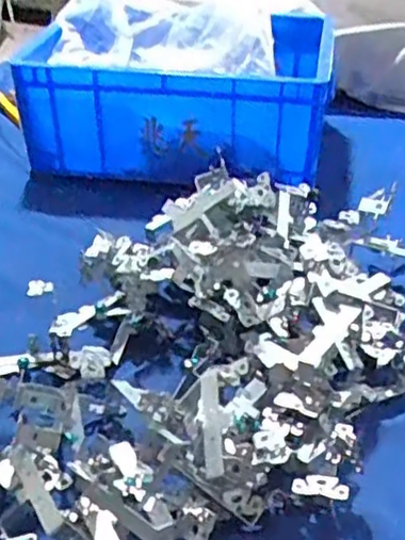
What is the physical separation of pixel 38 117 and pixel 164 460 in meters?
0.48

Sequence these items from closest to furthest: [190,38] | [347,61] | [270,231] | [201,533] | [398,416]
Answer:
[201,533]
[398,416]
[270,231]
[190,38]
[347,61]

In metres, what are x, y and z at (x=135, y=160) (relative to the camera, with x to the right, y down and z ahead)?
(-0.073, -0.118, 0.801)

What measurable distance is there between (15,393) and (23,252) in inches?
8.84

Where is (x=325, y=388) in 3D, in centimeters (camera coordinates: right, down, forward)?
(8.4, 8.1, 47.3)

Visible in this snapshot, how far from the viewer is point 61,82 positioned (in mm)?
760

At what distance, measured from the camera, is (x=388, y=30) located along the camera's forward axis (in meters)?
0.98

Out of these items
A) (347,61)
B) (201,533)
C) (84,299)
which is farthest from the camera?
(347,61)

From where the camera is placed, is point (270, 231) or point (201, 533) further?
point (270, 231)

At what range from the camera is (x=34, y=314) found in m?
0.60

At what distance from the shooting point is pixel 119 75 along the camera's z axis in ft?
2.48

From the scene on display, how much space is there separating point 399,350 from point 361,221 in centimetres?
13.8

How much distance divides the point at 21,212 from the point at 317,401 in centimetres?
43.0

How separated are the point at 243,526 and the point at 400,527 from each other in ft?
0.33

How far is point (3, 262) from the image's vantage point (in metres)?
0.69

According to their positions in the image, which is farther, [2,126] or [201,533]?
[2,126]

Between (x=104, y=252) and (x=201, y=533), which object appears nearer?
(x=201, y=533)

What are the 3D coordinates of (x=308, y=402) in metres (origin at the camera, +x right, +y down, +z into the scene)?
(0.072, 0.089, 0.467)

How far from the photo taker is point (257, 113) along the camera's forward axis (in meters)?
0.75

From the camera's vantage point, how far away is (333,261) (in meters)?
0.56

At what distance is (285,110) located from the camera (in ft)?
2.44

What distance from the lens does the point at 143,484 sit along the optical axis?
416 millimetres

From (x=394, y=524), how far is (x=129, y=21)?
2.269ft
